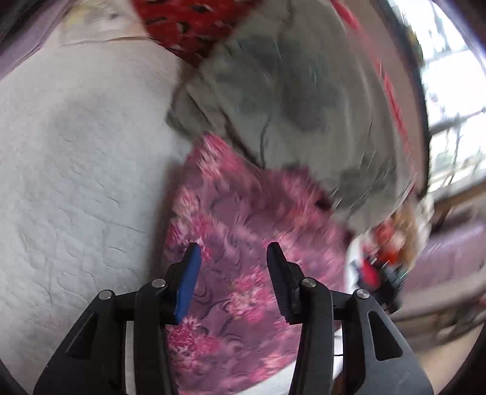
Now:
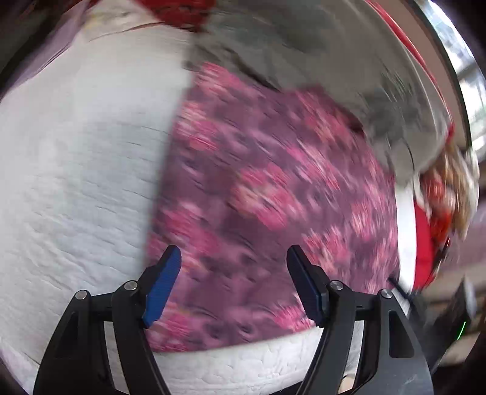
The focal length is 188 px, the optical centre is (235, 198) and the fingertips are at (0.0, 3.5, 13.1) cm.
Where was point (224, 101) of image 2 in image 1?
[217, 190]
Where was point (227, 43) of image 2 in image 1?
[225, 105]
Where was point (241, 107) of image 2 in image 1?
[232, 200]
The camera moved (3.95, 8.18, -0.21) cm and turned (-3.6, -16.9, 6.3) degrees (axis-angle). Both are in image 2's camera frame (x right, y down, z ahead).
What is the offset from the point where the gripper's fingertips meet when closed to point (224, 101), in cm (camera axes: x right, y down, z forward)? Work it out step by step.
Match in image 1: (217, 190)
Lens distortion: too large to triangulate
Depth by eye ≈ 17.0 cm
Right of the camera ≈ -1.1 cm
Down from the camera ≈ -9.7 cm
From the fingertips = (right, down, depth) − fingertips = (-1.1, -9.7, 17.0) − (0.0, 3.5, 13.1) = (-1.1, -13.2, 3.9) cm
Between the fingers? no
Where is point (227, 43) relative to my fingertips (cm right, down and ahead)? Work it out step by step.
Match in image 1: (225, 105)
Lens distortion: too large to triangulate
Depth by eye ≈ 17.1 cm
Right of the camera ≈ -0.9 cm
Down from the camera ≈ -19.0 cm
From the fingertips = (right, down, depth) − fingertips = (-0.9, -19.0, 17.1) − (0.0, 3.5, 13.1) = (-0.9, -22.5, 4.0) cm
Between the fingers? no
